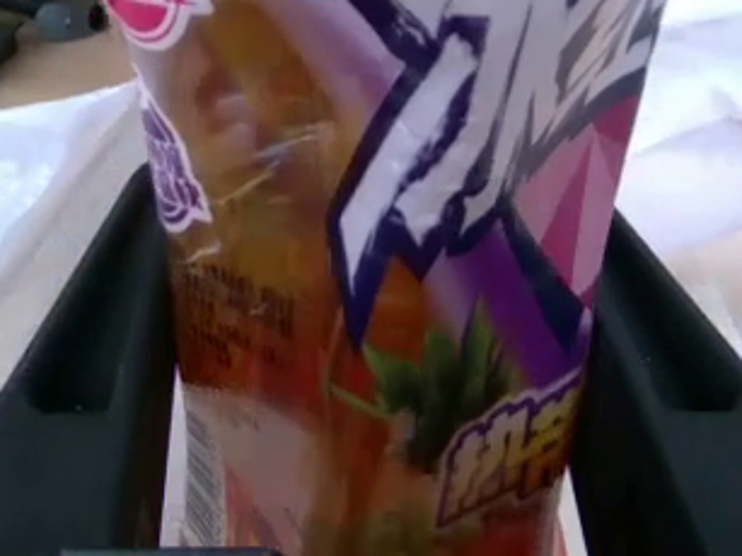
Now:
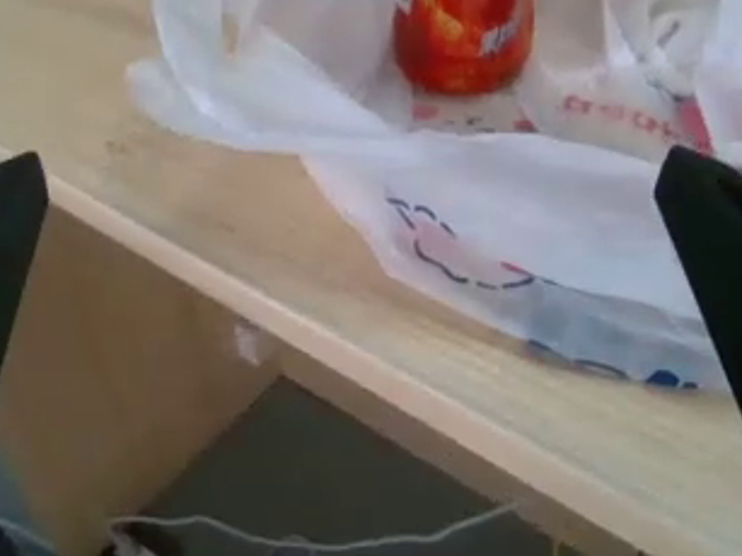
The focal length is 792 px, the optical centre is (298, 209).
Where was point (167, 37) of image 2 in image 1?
out of view
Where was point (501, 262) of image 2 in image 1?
out of view
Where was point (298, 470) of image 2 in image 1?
out of view
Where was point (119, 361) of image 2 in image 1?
out of view
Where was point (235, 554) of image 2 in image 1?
out of view
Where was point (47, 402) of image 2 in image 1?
out of view
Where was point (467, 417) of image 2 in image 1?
out of view
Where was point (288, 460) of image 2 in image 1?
out of view
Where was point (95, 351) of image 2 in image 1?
out of view
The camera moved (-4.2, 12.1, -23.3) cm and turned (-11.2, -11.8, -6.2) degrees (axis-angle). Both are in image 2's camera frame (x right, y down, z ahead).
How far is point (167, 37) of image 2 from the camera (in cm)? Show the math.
In image 1: out of view, so can't triangulate
Depth by eye ~ 28.6 cm
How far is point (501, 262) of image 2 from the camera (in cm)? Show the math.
In image 1: out of view, so can't triangulate
Depth by eye ~ 25.0 cm
